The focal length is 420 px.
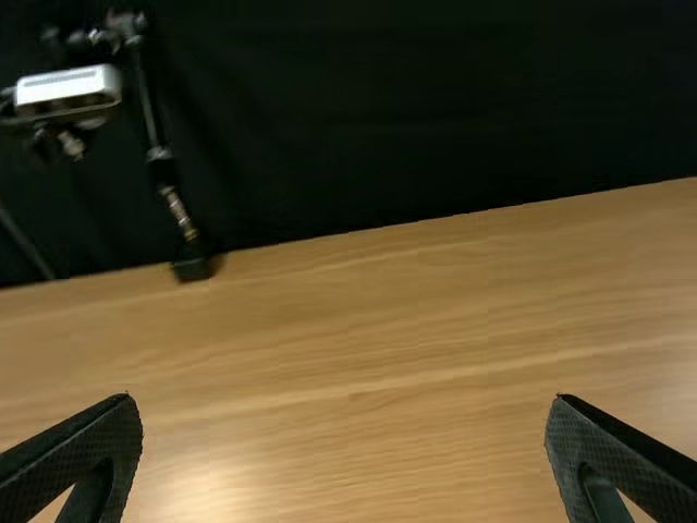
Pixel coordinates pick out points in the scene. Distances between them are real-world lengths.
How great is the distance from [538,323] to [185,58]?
0.525m

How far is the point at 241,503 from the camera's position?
34.3 centimetres

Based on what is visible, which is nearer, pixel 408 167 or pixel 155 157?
pixel 155 157

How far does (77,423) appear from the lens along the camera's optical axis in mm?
77

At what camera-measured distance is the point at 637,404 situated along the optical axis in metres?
0.351

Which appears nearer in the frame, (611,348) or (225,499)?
(225,499)

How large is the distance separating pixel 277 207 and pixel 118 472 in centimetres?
61.3

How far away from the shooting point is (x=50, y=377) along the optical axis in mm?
472

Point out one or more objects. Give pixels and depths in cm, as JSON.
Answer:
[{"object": "dark cloth", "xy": [436, 119], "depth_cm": 58.6}]

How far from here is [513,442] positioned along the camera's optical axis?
0.344 metres

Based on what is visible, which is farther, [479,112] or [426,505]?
[479,112]

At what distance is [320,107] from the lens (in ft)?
1.897

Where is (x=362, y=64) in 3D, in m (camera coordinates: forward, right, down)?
(0.541, 0.026, -0.256)

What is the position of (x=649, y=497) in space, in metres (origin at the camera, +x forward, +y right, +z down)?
(0.063, 0.047, 0.035)

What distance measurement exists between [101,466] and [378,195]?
61.1 cm

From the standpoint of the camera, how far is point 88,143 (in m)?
0.424

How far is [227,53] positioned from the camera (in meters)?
0.535

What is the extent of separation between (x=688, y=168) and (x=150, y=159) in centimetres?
76.0
